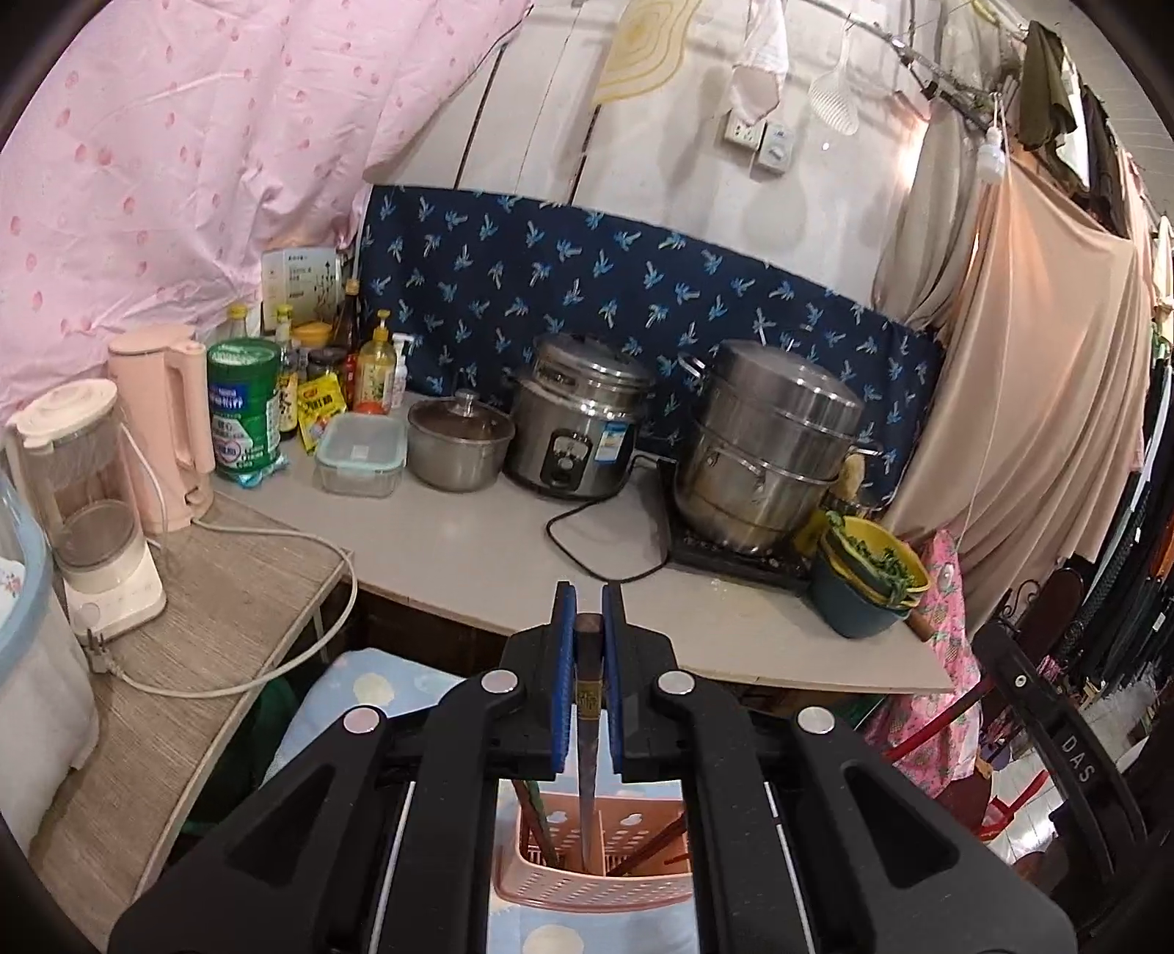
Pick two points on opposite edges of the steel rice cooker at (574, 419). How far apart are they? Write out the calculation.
Actual span ≈ 22.3 cm
Edge pixels: (513, 400), (635, 439)
Span in pixels = √((635 − 513)² + (439 − 400)²) = 128 px
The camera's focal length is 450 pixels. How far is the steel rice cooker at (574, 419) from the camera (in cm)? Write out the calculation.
Distance = focal length × actual span ÷ span in pixels = 450 × 22.3 ÷ 128 = 78.4 cm
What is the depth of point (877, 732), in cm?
71.4
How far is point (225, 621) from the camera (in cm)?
33.8
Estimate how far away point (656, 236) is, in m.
0.838
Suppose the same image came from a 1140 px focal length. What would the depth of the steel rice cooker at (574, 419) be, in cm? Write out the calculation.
Distance = focal length × actual span ÷ span in pixels = 1140 × 22.3 ÷ 128 = 198.6 cm
